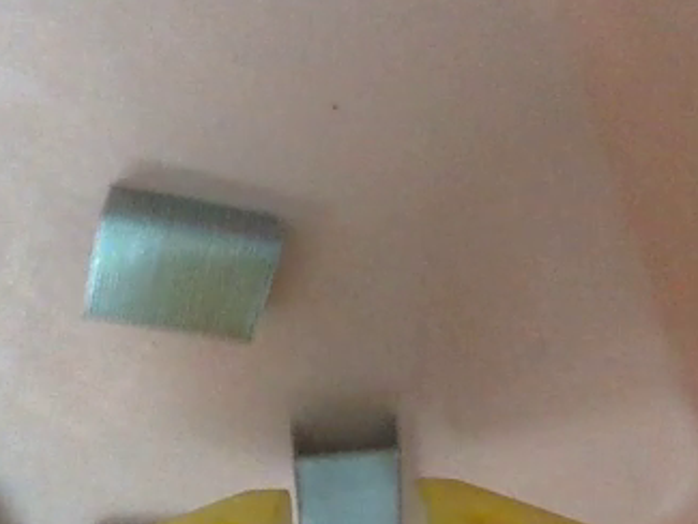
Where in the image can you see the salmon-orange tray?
(688,9)

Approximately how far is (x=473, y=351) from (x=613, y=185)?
25 mm

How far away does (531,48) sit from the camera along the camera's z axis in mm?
80

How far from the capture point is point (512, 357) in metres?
0.100

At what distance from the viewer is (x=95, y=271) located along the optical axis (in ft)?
0.277

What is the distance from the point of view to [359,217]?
0.088 m

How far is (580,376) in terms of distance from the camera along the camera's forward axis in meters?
0.102

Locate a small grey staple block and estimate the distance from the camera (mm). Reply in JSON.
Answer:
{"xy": [346, 512], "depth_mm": 109}

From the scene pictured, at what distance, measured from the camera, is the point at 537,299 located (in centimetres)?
9.6

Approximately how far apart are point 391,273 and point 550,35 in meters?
0.030

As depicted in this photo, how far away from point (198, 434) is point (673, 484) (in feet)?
0.208

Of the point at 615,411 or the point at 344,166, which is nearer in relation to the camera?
the point at 344,166

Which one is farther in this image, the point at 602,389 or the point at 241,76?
the point at 602,389

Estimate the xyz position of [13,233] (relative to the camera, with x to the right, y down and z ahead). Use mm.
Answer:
(-34, -3, 84)

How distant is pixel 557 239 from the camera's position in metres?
0.091

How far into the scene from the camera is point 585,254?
0.304ft

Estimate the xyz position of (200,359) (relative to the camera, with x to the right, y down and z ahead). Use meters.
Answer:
(-0.017, 0.011, 0.096)

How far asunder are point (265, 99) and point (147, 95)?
11 mm
